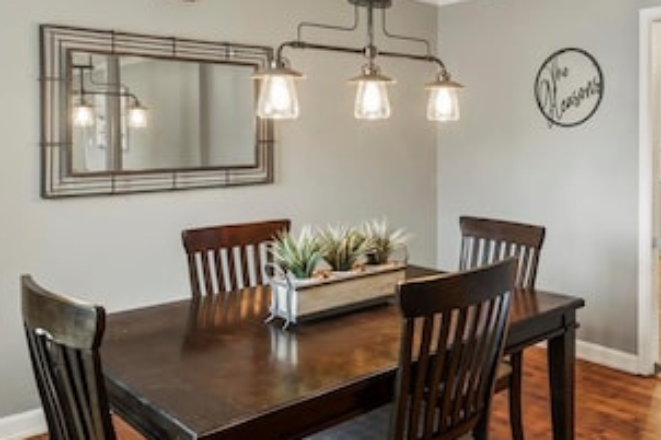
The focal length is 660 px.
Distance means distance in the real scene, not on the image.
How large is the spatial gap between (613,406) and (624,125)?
155 centimetres

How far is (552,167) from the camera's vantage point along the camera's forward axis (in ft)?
13.3

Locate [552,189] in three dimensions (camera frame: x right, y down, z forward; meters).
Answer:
(1.43, -0.19, 4.06)

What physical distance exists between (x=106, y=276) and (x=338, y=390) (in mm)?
2058

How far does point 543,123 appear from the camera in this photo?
4057 mm

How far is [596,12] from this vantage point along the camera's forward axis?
3.66 meters

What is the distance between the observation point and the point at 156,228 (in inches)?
142

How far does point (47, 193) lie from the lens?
10.7 ft

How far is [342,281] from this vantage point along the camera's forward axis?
2.37 metres

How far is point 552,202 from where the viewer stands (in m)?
4.07

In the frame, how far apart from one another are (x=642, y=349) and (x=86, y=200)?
3071mm

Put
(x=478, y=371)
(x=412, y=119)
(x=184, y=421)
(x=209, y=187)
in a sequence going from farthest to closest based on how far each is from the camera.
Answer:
1. (x=412, y=119)
2. (x=209, y=187)
3. (x=478, y=371)
4. (x=184, y=421)

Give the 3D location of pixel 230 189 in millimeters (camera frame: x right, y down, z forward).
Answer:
(-533, -187, 3848)

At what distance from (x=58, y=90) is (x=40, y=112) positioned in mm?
125

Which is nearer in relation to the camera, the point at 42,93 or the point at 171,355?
the point at 171,355

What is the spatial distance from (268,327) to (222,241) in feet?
2.50

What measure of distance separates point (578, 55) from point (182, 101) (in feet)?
7.61

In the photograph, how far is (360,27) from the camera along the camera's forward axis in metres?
4.33

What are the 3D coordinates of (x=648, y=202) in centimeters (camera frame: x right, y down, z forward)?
(181, -9, 352)

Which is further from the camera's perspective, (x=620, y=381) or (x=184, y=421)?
(x=620, y=381)

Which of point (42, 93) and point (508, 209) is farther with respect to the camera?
point (508, 209)

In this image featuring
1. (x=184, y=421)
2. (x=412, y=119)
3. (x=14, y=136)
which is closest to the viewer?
(x=184, y=421)

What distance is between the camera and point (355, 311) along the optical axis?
2.43 metres
